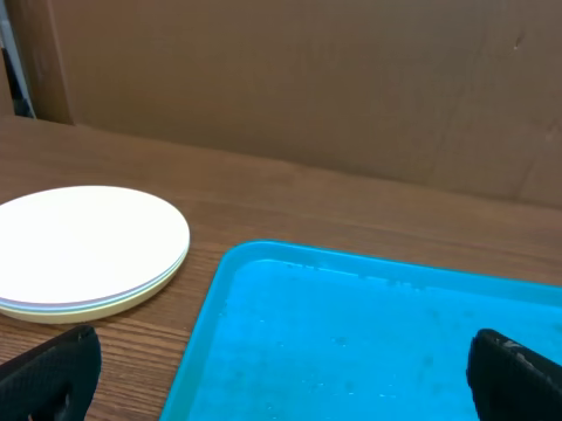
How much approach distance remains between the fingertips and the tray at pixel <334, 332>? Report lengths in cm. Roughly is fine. 17
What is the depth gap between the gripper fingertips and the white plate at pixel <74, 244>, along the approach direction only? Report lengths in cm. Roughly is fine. 24
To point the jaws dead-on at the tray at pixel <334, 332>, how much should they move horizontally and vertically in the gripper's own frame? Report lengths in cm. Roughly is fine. right by 4; down by 16
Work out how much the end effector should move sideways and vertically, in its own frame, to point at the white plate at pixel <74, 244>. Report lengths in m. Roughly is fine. left by 0.20; down by 0.12
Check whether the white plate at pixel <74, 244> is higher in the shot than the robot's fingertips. yes
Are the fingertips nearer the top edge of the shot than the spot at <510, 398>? yes
